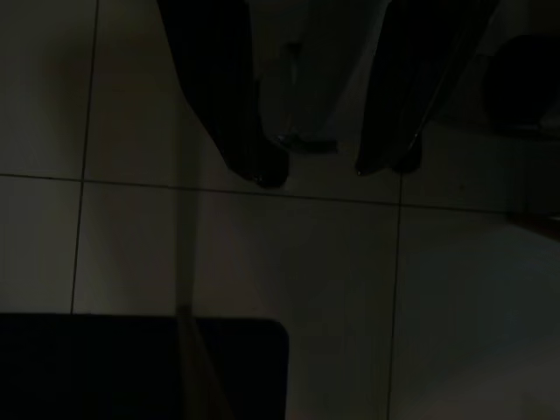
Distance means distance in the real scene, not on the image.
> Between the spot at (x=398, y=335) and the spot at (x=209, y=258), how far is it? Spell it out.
Sixteen inches.
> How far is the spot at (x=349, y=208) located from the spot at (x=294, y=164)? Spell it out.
Five inches.
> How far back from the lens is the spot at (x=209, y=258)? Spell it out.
Twenty-five inches.
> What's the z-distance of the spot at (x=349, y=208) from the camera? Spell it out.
Twenty-six inches.
